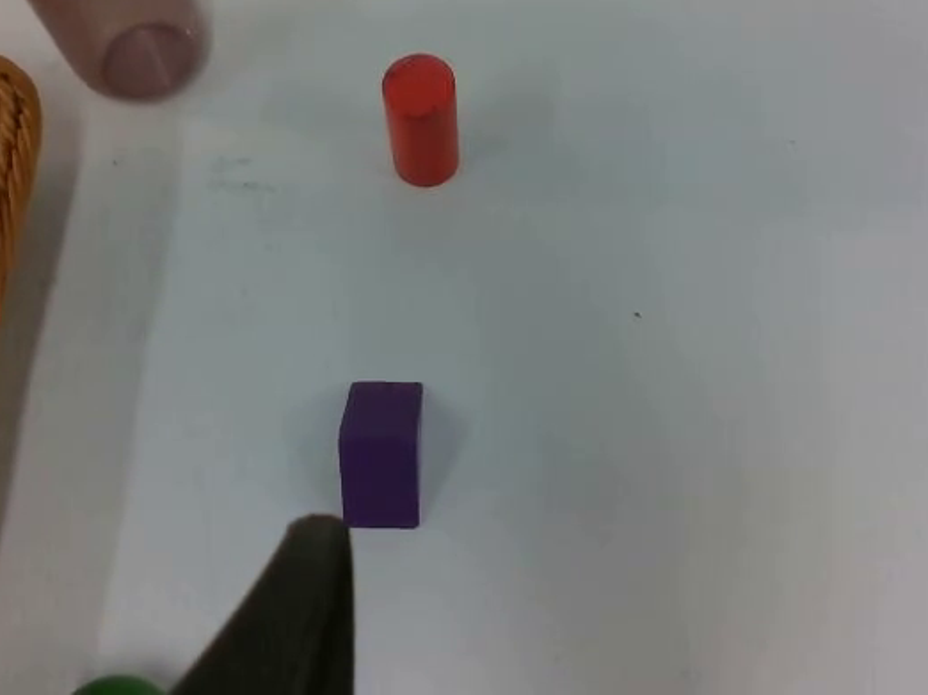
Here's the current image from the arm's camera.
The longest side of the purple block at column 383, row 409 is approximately 57 mm.
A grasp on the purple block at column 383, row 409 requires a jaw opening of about 28 mm.
